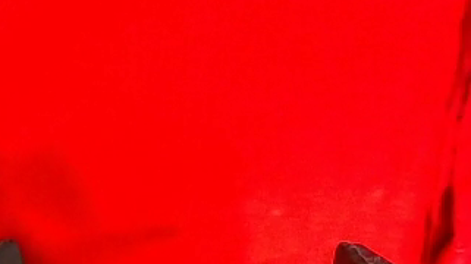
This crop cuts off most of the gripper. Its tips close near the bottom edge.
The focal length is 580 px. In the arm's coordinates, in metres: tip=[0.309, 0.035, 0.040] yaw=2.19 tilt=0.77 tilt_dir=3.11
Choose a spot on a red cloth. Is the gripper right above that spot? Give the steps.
Red cloth: at (179, 65)
Spot straight below the gripper: (146, 235)
Gap right in the picture: about 0.010 m
Gap up in the picture: about 0.047 m
Picture right, in the arm's axes = (cos(yaw), sin(yaw)) = (cos(2.19), sin(2.19)) = (-0.580, 0.814)
Picture up, in the arm's axes = (-sin(yaw), cos(yaw)) = (-0.814, -0.580)
Move = gap right * picture right + gap up * picture up = 0.010 * (-0.580, 0.814) + 0.047 * (-0.814, -0.580) = (-0.044, -0.019) m
Target = tip + move = (0.309, 0.035) + (-0.044, -0.019) = (0.265, 0.016) m
Distance to move = sqrt((-0.044)^2 + (-0.019)^2) = 0.048 m
Lined up (within 0.02 m)? 0.048 >= 0.02, so no
